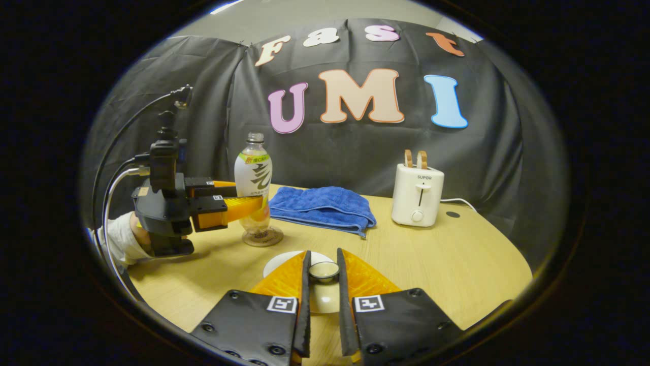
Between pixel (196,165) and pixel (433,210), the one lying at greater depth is pixel (196,165).
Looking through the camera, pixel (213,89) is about 26.0 in away.
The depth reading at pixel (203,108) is 26.3 in.
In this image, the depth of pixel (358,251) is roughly 12.0 in.
